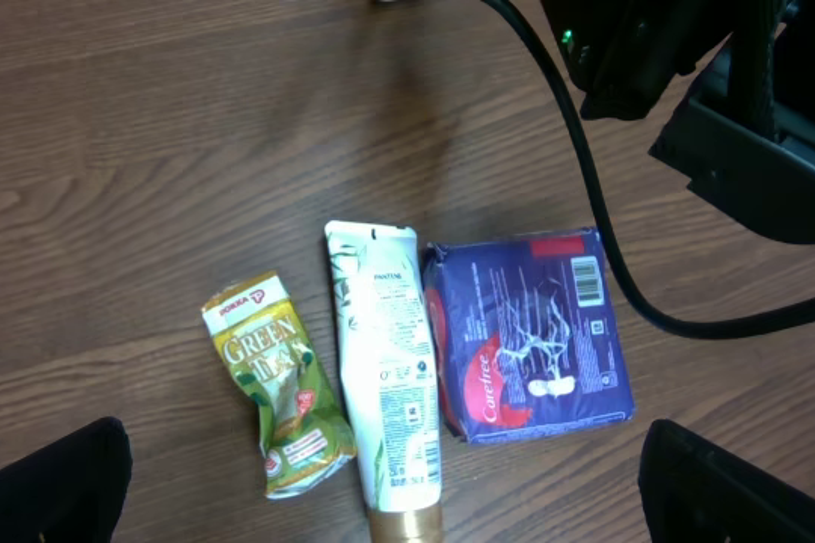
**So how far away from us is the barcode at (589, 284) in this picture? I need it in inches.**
approximately 12.5in

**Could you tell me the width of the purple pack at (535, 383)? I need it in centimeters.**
approximately 11.6cm

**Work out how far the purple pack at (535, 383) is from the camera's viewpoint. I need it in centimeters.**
approximately 30.3cm

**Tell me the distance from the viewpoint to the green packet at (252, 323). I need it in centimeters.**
approximately 30.1cm

